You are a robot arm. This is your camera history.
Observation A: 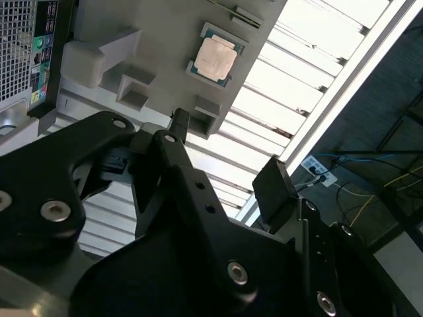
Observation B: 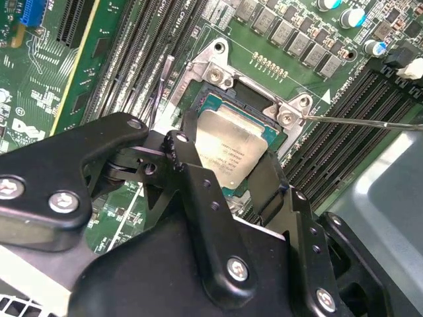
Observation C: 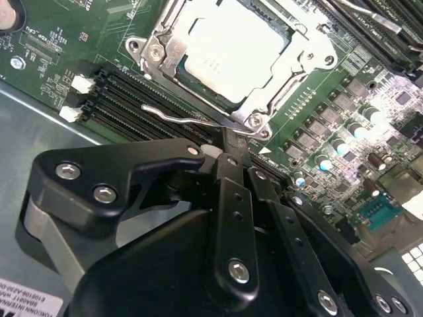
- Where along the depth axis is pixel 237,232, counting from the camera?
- Depth: 3.0 inches.
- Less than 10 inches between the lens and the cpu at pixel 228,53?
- yes
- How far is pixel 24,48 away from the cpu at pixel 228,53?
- It comes to 4.6 inches.
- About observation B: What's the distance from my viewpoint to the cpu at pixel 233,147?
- Estimated at 5.7 inches.
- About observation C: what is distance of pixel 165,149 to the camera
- Roughly 4.0 inches.
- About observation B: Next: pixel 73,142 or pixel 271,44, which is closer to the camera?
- Pixel 73,142 is nearer the lens.
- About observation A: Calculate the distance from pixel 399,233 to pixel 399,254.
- They're about 4.9 inches apart.
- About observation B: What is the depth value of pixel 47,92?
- Approximately 5.8 inches.
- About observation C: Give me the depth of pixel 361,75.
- 6.0 inches from the camera.
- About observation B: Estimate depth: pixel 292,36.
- Its depth is about 5.2 inches.
